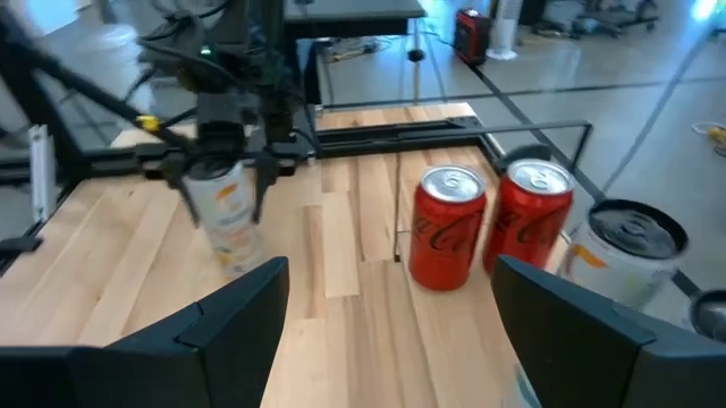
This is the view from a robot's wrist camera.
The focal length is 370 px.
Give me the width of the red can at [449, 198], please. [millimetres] 59
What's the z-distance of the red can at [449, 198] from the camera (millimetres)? 309
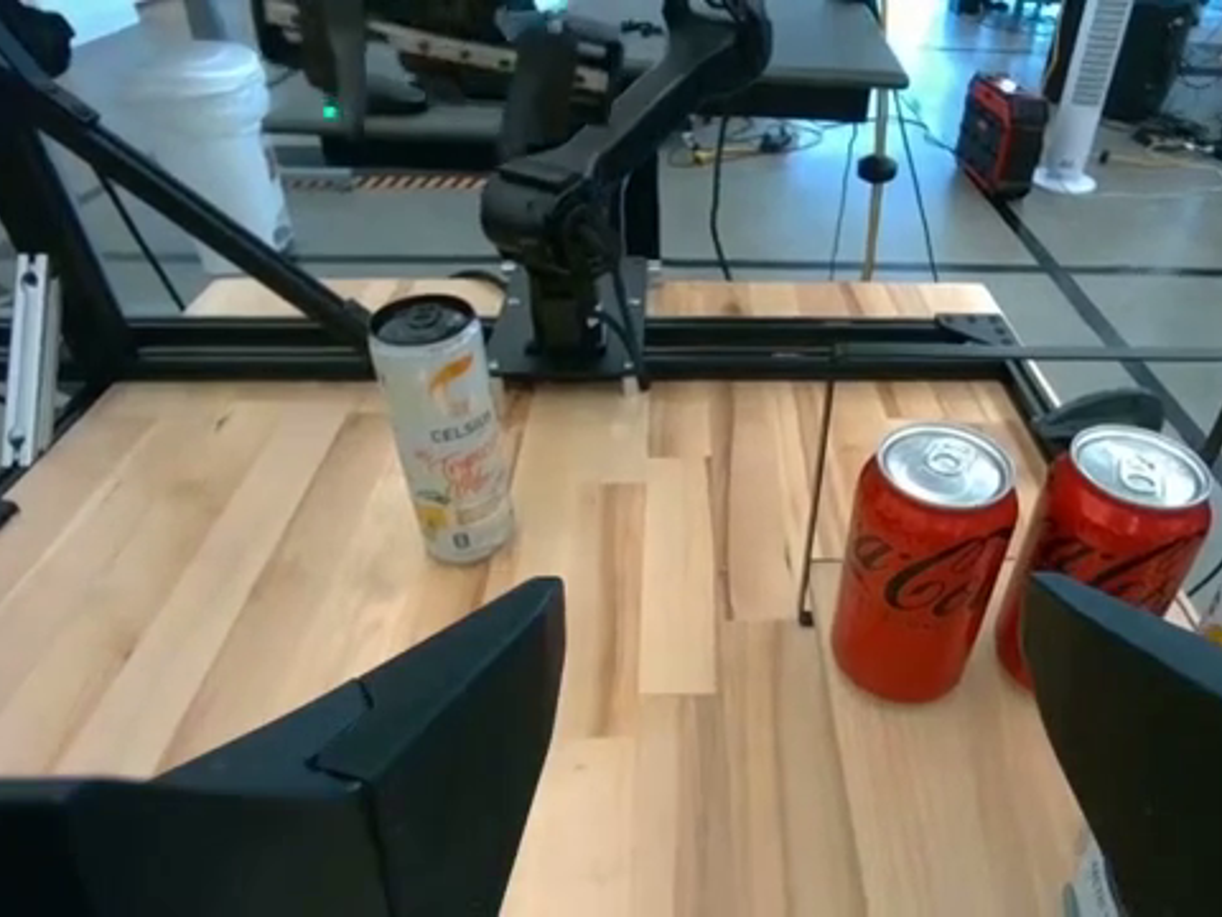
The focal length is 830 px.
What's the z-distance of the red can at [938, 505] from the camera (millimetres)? 311
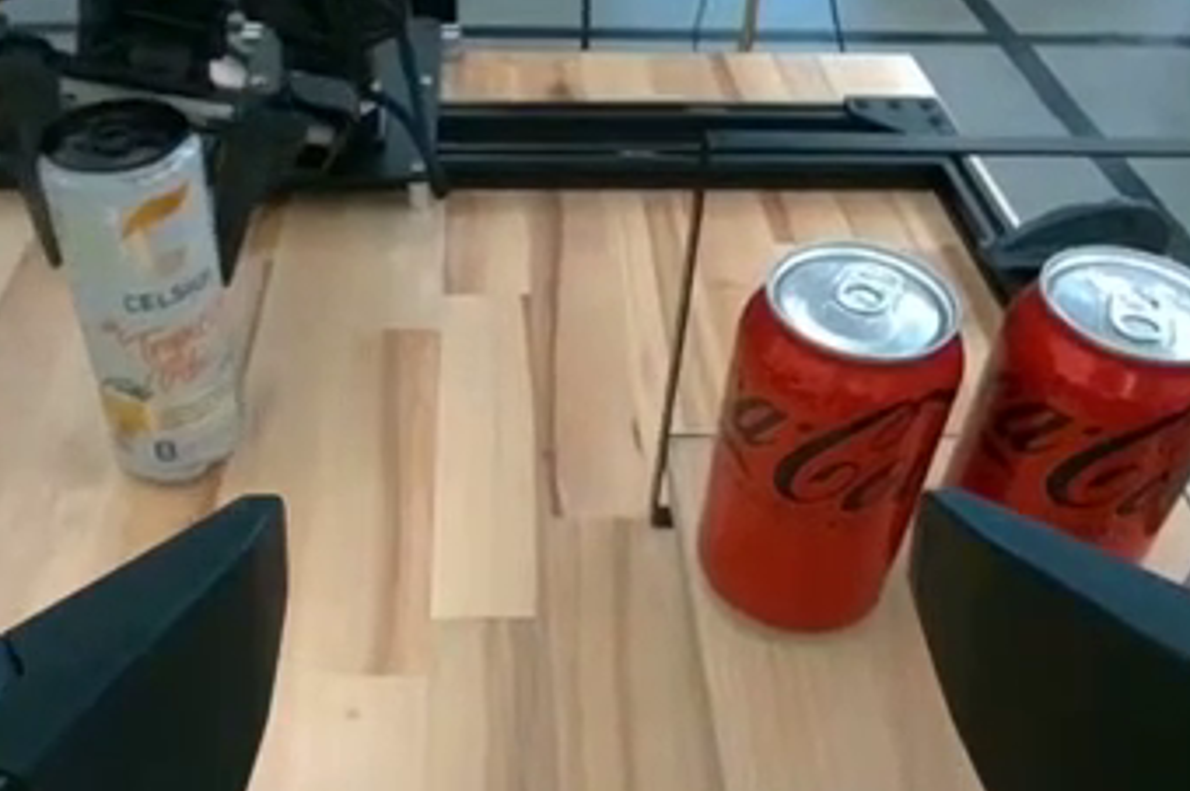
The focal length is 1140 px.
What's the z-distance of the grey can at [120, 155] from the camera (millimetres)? 409
